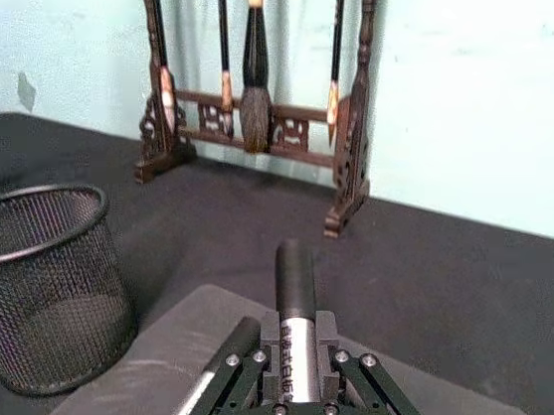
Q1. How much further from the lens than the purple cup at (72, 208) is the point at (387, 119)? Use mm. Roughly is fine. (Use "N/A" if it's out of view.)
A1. N/A

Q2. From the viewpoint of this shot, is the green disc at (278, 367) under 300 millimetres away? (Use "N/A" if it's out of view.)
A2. N/A

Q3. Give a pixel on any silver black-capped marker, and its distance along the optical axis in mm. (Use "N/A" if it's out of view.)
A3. (294, 305), 159 millimetres

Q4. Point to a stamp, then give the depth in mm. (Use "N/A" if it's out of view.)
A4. N/A

